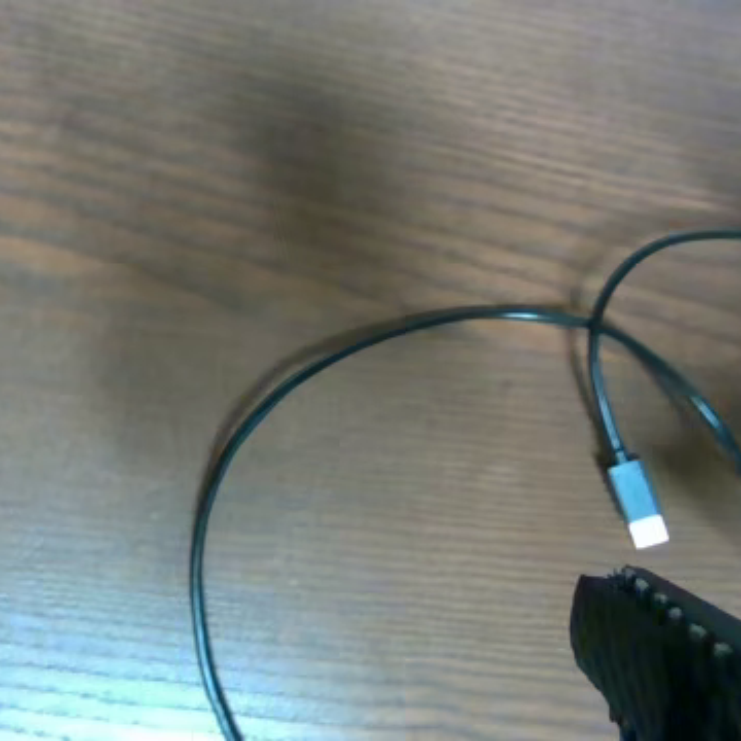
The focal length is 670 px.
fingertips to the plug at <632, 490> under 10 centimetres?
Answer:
Nope.
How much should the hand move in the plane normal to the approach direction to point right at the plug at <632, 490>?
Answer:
Right by 14.9 centimetres, down by 9.6 centimetres.
